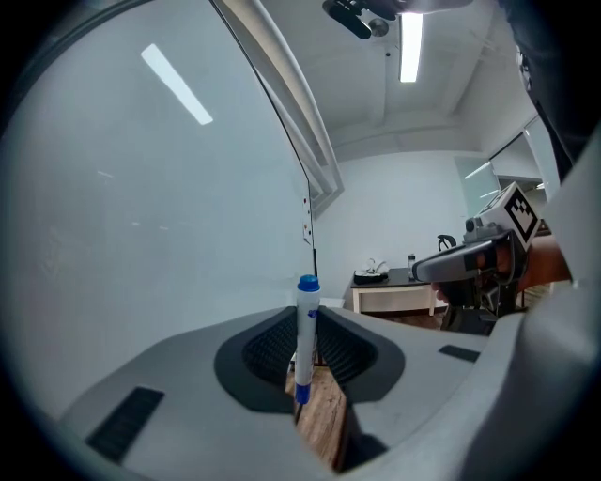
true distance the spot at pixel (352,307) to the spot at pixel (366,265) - 0.74 m
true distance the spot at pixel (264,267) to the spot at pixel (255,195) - 0.18 m
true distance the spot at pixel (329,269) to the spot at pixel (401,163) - 2.01 m
